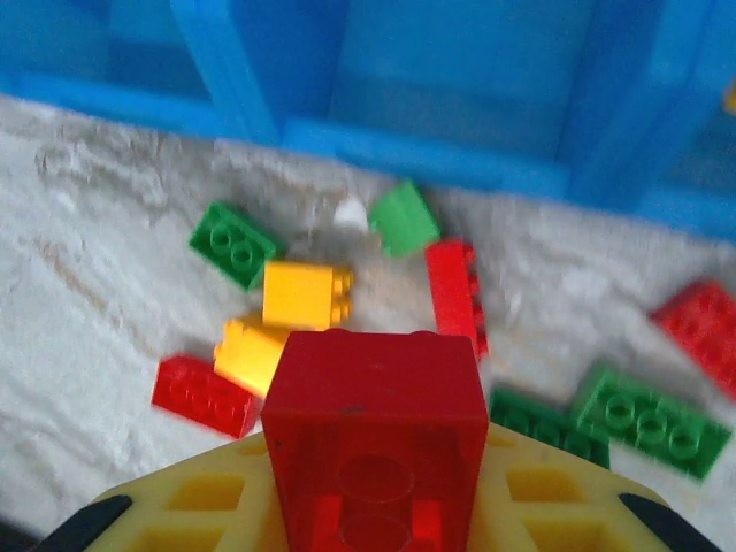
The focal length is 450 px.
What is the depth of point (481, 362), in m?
0.255
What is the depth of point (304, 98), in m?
0.218
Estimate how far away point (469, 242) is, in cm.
24.9
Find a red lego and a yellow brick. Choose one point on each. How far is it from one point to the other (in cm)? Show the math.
Red lego: pixel (374, 419), depth ≈ 5.9 cm
Yellow brick: pixel (305, 296), depth ≈ 24.0 cm
Offset across the image ≈ 3.6 cm
Depth offset = 24.0 - 5.9 = 18.1 cm
Distance = √(offset across the image² + depth offset²) = √(3.6² + 18.1²) = 18.5 cm
